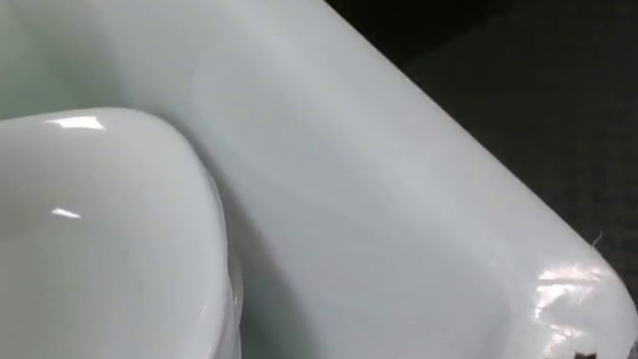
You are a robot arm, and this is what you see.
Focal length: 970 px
> does the plates seen at [18, 298] exceed 6 inches in distance from the camera
(Y/N)
Y
> Tell which is farther away: the surface at [577, 324] or the surface at [487, 135].
the surface at [487, 135]
> What's the range from the camera to the surface at [276, 268]?
approx. 12 inches
> I want to know how far the surface at [546, 177] is from the camera.
approx. 16 inches
> What's the distance from my viewpoint to the surface at [542, 190]?
approx. 15 inches
